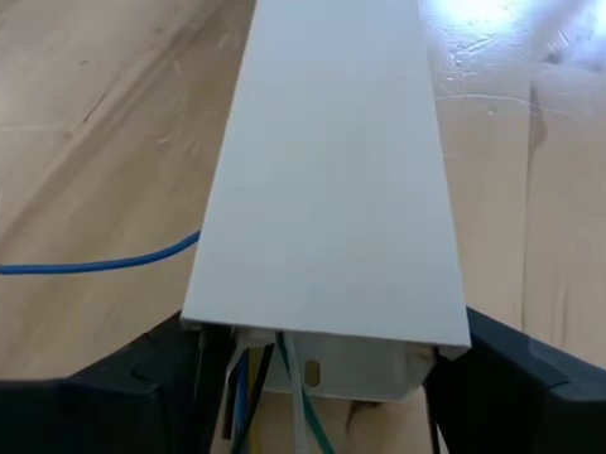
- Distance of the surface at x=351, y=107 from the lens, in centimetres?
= 9.8
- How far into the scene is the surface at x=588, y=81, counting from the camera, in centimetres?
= 21.7
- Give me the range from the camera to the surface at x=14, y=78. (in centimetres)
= 18.2
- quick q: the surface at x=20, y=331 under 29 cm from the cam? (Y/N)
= Y
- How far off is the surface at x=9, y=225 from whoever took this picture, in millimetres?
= 143
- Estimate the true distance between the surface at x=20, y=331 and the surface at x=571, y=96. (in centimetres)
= 25.6
